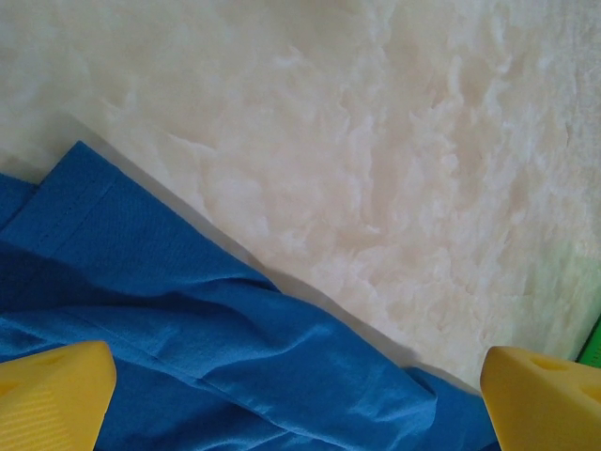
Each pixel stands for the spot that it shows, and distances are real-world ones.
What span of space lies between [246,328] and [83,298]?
7.8 centimetres

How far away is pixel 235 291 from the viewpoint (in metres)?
0.184

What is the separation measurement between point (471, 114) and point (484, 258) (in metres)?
0.135

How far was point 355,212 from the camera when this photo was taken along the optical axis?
0.763ft

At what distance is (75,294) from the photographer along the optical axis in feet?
0.482

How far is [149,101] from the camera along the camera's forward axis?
0.153 m

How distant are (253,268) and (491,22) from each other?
0.800ft

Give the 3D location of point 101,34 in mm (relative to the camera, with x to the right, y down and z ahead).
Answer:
(-73, -73, 138)

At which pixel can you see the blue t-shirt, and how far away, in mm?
(188,348), 172 mm

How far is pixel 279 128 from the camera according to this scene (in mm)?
189

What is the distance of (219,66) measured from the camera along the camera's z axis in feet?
0.540

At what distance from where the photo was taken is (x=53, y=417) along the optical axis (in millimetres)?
73

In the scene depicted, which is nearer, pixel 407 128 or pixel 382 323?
pixel 407 128

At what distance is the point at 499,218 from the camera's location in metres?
0.333

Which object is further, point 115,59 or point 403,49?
point 403,49

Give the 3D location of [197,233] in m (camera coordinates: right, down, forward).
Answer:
(-0.044, 0.002, 0.168)

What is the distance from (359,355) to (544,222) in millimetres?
281

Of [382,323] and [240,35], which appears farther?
[382,323]
